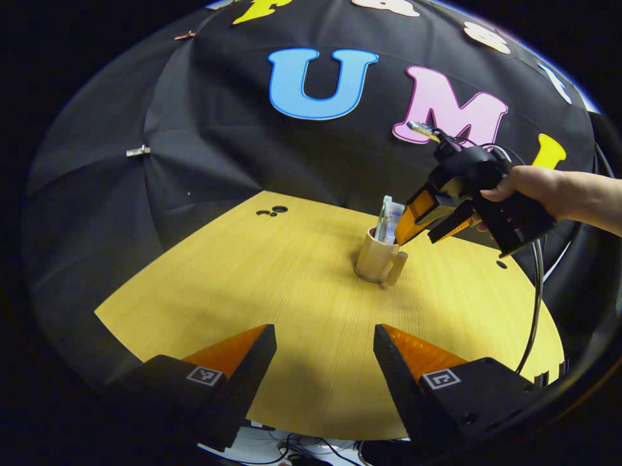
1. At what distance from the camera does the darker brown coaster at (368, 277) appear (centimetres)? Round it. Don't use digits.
Forty-two centimetres.
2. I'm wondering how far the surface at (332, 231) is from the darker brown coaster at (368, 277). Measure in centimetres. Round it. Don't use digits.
Twenty-two centimetres.
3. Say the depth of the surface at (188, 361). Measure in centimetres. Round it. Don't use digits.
Eight centimetres.
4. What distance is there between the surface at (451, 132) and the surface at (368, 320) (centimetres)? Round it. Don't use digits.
Sixty-four centimetres.
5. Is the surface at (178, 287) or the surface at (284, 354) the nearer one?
The surface at (284, 354).
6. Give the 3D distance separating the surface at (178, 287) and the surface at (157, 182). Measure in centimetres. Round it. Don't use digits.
Fifty-three centimetres.
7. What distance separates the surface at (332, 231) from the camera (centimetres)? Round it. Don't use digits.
Fifty-nine centimetres.
